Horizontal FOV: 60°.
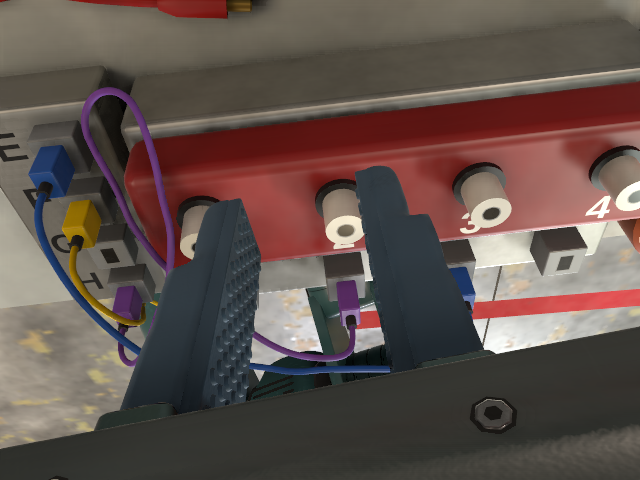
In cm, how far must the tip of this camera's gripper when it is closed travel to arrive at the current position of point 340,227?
14.7

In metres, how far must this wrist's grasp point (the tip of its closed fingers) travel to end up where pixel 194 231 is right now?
0.155

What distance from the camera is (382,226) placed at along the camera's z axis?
0.117 m

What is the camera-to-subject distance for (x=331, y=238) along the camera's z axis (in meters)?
0.305

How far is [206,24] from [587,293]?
1.923 meters

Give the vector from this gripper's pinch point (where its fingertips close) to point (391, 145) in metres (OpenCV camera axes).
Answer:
(0.043, -0.045, 0.148)

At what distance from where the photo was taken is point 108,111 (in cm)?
35.4

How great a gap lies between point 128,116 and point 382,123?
0.151m

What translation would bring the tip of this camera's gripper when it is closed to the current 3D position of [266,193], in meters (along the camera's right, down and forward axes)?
(-0.026, -0.019, 0.159)

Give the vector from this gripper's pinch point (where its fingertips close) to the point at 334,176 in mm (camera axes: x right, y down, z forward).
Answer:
(12, -28, 154)

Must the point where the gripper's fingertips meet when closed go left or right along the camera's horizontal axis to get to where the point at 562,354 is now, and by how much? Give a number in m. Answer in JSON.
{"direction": "right", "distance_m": 0.031}

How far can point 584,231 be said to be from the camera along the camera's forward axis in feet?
1.377

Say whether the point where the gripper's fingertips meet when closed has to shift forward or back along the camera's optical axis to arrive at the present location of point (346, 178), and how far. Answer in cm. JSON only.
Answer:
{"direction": "forward", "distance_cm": 15.6}

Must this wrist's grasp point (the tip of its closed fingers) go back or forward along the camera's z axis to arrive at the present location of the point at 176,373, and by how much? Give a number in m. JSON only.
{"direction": "back", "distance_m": 0.059}

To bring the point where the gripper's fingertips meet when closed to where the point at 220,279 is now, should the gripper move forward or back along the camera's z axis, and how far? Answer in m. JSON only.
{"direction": "back", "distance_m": 0.036}

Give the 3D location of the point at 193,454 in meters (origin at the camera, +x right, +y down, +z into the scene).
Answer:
(-0.014, 0.024, 0.063)

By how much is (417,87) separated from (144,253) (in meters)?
0.238

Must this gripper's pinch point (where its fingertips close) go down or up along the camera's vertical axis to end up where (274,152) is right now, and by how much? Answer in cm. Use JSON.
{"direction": "up", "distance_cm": 4.1}

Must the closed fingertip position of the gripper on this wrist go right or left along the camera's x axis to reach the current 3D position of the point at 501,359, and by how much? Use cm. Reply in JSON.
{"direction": "right", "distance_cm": 2.5}

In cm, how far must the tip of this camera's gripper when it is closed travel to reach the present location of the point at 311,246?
19.4
